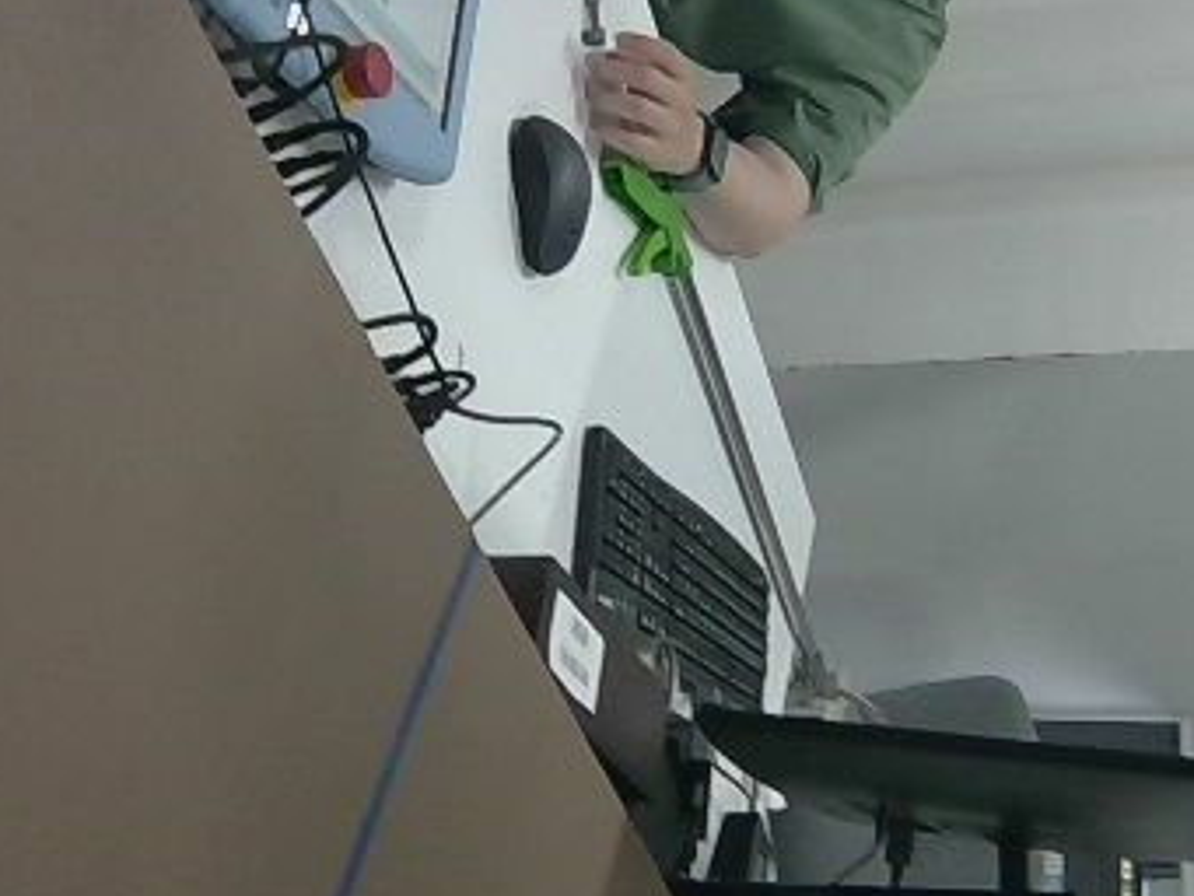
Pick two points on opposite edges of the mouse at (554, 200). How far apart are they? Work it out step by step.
Real size: about 10.2 cm
Edges: (545, 117), (562, 267)
Apparent size = sqrt((562 - 545)^2 + (267 - 117)^2) = 151 px
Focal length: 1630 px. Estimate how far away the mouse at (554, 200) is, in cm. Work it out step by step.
Distance = focal length * real size / apparent size = 1630 * 10.2 / 151 = 110.1 cm
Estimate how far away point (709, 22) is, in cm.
159.7
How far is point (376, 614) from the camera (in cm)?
70.6
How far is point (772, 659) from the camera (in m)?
1.614
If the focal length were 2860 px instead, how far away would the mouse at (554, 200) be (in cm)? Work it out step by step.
Distance = focal length * real size / apparent size = 2860 * 10.2 / 151 = 193.2 cm
